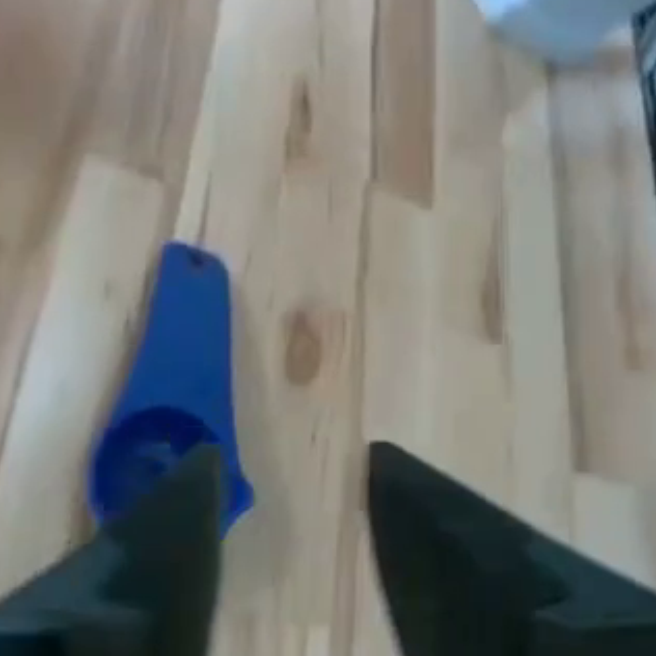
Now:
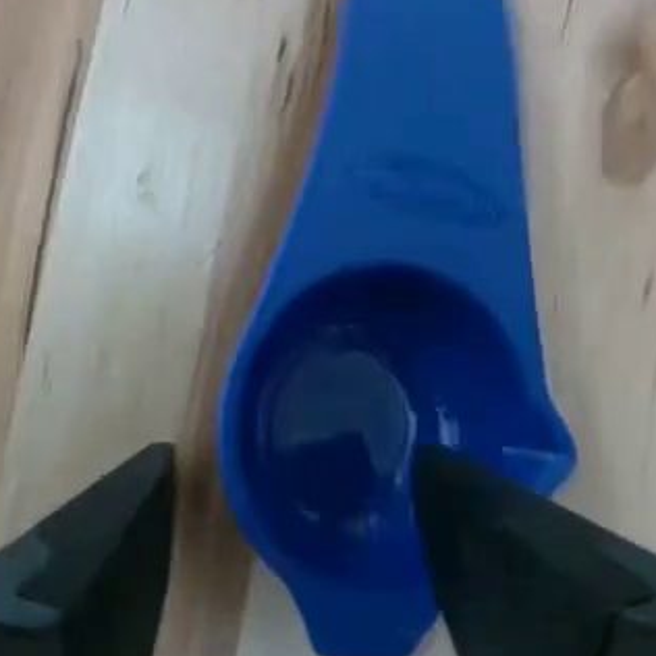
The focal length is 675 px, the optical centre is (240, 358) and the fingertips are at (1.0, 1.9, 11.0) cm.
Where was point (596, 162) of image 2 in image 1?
[284, 374]
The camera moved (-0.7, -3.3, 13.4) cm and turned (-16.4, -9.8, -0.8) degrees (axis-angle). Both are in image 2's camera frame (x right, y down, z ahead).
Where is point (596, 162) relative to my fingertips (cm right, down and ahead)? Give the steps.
In image 1: (284, 374)
Lens distortion: small
Corrected for the turn = (284, 374) rotated by (16.4, 9.8, 0.8) degrees = (408, 175)
Parallax in x = 408 - 596 = -188 px
Pixels from centre = 408 - 240 = 168 px
Depth = (focal length × move right - pixels from centre × move ahead) / parallax = (675 × (-0.7) - 168 × 13.4) / (-188) = (-472.5 - 2251.2) / (-188) = -2723.7 / (-188) = 14.5 cm
Right of the camera = (x - centre x) × depth / focal length = (596 - 240) × 14.5 / 675 = 7.6 cm
Down from the camera = (y - centre y) × depth / focal length = (162 - 358) × 14.5 / 675 = -4.2 cm
Offset = (right, down, depth) - fingertips = (7.6, -4.2, 14.5) - (1.0, 1.9, 11.0) = (6.6, -6.1, 3.5) cm
Would the fingertips close on that exact spot? no
